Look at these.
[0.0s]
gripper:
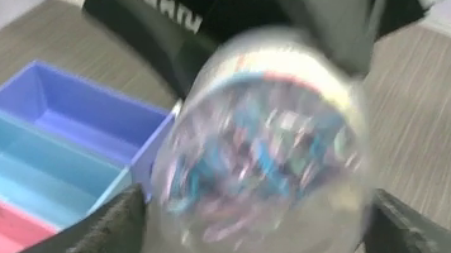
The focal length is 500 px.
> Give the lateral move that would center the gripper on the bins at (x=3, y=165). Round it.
It's 26cm to the left.
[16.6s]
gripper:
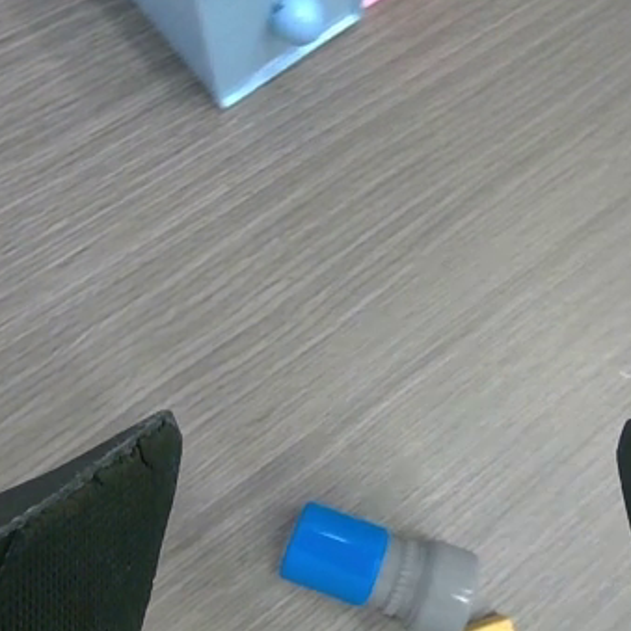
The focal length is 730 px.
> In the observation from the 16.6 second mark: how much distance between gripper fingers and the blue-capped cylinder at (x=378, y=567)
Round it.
11cm, roughly.
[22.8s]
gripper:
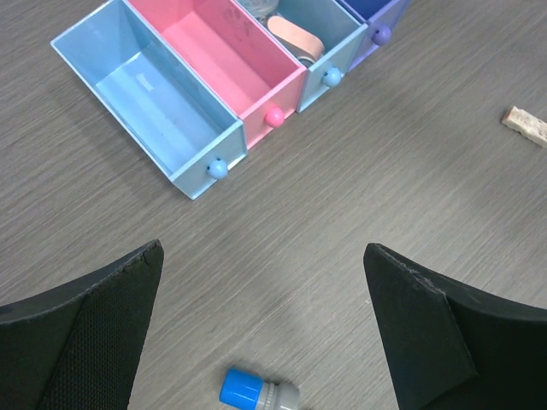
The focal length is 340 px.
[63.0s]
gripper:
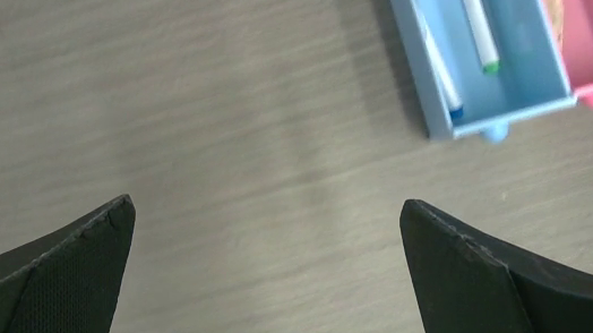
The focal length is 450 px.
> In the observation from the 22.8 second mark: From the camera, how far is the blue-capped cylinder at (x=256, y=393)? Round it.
27cm, roughly.
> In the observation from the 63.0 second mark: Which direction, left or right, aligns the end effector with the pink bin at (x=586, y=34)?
Going by the photo, right.
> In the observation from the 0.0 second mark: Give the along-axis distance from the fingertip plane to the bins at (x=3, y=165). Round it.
The bins at (x=3, y=165) is 22cm ahead.
